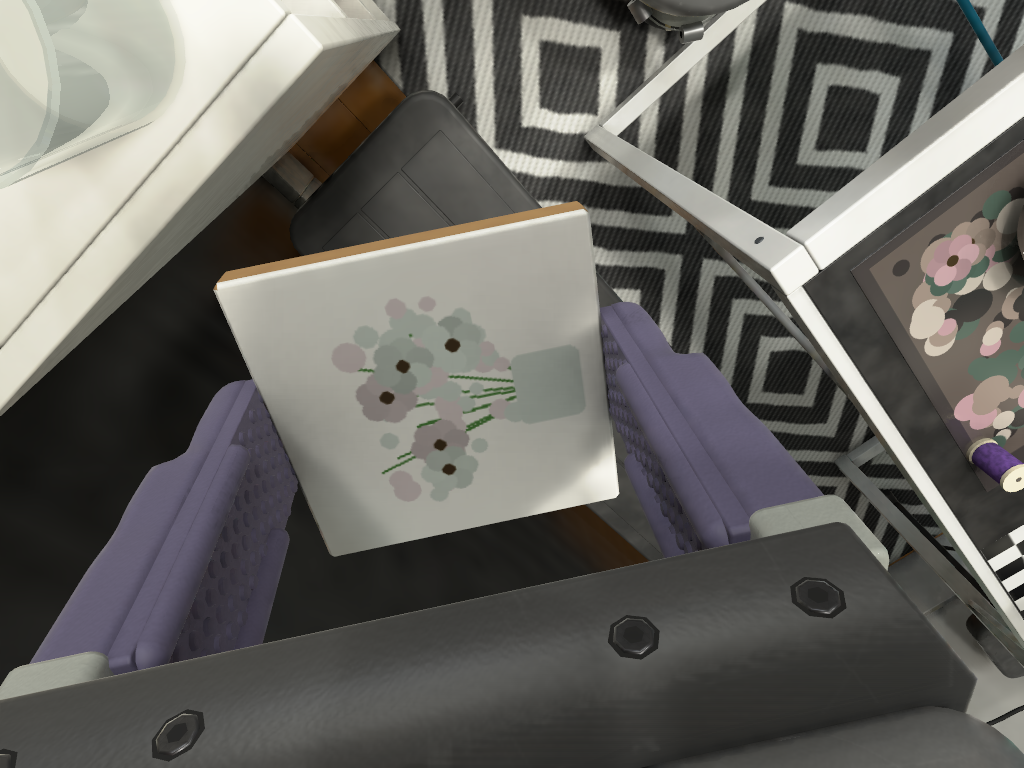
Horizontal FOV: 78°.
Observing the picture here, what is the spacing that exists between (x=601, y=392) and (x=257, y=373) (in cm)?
7.8

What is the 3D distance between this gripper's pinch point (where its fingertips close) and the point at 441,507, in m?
0.03

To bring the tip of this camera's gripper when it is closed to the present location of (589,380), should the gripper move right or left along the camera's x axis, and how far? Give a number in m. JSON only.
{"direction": "right", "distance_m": 0.035}

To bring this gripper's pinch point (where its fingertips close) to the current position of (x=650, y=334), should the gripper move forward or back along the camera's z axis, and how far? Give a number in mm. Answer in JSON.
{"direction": "back", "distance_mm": 23}

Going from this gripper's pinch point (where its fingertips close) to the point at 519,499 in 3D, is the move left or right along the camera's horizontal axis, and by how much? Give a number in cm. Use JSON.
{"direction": "right", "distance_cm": 1.9}

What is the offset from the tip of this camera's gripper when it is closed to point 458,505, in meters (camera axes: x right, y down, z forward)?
(0.003, 0.029, 0.009)

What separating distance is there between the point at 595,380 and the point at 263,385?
7.5cm

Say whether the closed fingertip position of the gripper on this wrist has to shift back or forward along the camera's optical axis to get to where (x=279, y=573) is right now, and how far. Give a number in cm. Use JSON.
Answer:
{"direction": "back", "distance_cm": 2.7}

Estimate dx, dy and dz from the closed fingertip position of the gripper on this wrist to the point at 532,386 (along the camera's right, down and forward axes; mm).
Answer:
(21, -1, -6)

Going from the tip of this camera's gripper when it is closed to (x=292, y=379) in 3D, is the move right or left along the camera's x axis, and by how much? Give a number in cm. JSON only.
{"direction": "left", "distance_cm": 3.1}

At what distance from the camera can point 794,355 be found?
1.49 meters

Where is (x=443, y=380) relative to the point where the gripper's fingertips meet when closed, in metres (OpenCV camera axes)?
(0.001, -0.003, -0.009)

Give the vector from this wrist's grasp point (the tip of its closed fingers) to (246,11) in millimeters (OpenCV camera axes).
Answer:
(-92, -154, 106)

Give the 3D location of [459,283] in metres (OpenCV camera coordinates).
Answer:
(-0.011, -0.021, 0.132)

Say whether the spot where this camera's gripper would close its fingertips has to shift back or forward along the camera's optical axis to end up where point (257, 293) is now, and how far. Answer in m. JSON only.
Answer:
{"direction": "back", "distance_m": 0.024}

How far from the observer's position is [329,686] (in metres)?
0.06

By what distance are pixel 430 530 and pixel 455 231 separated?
7.8 cm

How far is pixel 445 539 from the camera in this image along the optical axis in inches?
28.70

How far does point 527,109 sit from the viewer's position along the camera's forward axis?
115.3 centimetres

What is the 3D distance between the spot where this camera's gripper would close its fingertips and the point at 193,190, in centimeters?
20.9
